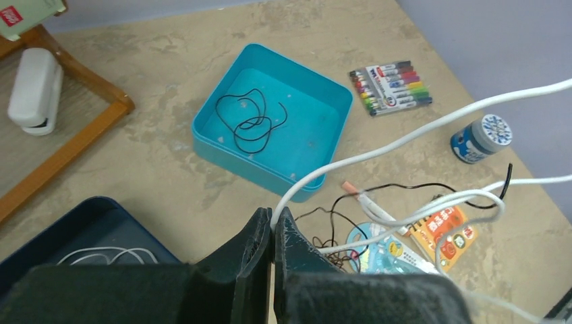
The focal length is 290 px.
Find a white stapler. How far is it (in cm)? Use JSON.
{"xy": [34, 99], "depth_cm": 32.3}
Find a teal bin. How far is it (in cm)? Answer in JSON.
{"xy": [314, 99], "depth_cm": 49.1}
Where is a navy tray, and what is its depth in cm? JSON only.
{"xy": [98, 224], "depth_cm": 33.7}
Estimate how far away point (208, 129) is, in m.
0.420
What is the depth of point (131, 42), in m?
0.451
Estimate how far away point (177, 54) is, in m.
0.464
